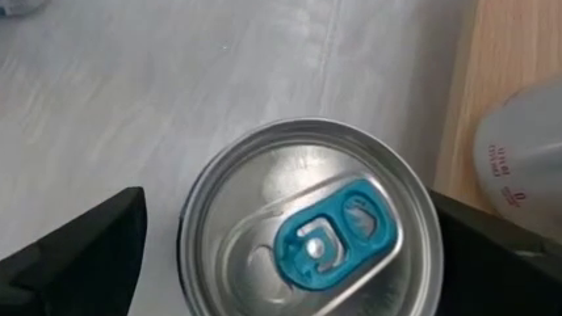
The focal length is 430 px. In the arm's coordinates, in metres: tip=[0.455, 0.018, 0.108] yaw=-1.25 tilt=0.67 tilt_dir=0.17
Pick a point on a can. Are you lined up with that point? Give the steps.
Can: pixel (310, 248)
Where the gripper would land if it went straight down: (267, 211)
Offset right in the picture ≈ 0.004 m
Offset up in the picture ≈ -0.011 m
Picture right, in the arm's axes = (cos(yaw), sin(yaw)) = (cos(-1.25), sin(-1.25)) = (0.315, -0.949)
Picture up, in the arm's axes = (-sin(yaw), cos(yaw)) = (0.949, 0.315)
Move = offset right · picture right + offset up · picture up = 0.004 · (0.315, -0.949) + (-0.011) · (0.949, 0.315) = (-0.009, -0.007) m
New position = tip + move = (0.455, 0.018) + (-0.009, -0.007) = (0.446, 0.011) m
Distance to move = √((-0.009)² + (-0.007)²) = 0.011 m
Lined up (within 0.02 m)? 0.011 < 0.02, so yes
